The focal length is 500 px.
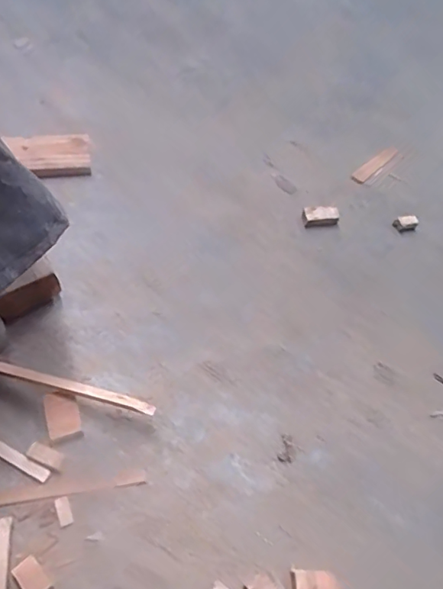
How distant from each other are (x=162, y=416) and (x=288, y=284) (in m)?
0.316

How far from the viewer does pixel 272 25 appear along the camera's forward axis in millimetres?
1364

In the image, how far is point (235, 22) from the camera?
1.365 m

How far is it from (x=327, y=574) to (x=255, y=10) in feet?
4.478

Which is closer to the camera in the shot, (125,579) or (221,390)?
(125,579)

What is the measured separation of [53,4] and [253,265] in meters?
0.944

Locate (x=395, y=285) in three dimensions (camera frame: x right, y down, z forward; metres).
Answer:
(0.304, -0.015, 0.890)

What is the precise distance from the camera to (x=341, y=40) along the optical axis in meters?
1.427

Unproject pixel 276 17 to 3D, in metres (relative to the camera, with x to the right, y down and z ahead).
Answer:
(0.148, -0.742, 1.371)

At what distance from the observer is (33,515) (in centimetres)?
61.4

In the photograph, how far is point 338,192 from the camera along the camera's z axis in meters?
0.984

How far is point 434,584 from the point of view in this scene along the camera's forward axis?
60.9 centimetres

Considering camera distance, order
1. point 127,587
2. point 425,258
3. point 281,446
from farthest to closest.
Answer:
point 425,258, point 281,446, point 127,587

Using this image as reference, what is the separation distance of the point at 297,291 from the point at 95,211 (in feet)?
1.269

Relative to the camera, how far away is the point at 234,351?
769mm

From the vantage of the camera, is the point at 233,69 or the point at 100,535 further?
the point at 233,69

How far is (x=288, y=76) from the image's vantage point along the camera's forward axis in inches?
48.31

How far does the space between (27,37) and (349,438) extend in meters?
1.140

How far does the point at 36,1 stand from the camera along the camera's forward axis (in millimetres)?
1294

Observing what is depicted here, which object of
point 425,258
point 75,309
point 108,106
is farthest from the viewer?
point 108,106

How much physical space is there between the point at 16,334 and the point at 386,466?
573mm

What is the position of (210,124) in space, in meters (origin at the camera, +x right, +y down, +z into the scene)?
(-0.024, -0.365, 1.094)

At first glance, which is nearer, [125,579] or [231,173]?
[125,579]
